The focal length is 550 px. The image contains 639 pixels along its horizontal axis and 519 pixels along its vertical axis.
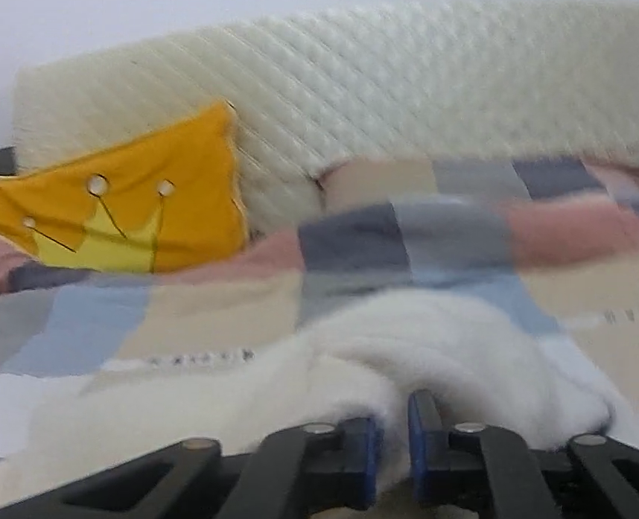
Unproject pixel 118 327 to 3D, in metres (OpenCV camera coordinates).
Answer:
(-0.290, 0.095, 0.755)

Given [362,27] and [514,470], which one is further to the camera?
[362,27]

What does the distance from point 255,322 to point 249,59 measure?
0.666m

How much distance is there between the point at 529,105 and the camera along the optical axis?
42.96 inches

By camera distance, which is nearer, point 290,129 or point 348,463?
point 348,463

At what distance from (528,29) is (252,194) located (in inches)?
27.52

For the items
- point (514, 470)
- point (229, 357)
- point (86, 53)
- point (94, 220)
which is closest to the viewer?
point (514, 470)

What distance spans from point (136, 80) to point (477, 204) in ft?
2.644

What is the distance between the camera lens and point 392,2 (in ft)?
3.656

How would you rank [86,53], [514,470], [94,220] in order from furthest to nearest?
1. [86,53]
2. [94,220]
3. [514,470]

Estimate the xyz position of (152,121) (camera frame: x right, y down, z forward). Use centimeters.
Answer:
(-37.6, -30.4, 116.7)

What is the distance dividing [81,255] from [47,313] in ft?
0.824

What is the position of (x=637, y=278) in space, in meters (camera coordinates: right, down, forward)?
(0.454, 0.026, 0.700)

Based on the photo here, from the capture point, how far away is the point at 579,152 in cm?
109.1

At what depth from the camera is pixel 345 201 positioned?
1.046 m

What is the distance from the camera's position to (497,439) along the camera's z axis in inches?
3.45

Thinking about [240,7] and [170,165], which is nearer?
[170,165]

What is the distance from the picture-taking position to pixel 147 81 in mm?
1162

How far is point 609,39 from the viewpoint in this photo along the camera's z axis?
1048 millimetres

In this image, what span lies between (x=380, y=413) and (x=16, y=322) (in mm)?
834

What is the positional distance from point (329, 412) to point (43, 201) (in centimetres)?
115.3

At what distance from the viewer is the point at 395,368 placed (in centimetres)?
13.1

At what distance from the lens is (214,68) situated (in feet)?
3.757
